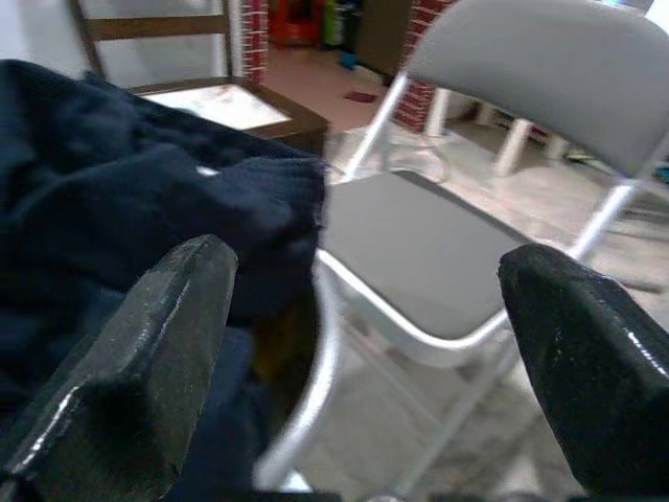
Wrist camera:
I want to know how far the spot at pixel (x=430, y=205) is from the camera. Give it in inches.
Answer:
30.4 inches
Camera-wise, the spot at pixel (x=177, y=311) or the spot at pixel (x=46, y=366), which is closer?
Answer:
the spot at pixel (x=177, y=311)
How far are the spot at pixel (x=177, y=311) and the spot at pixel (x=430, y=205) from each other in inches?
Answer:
28.9 inches
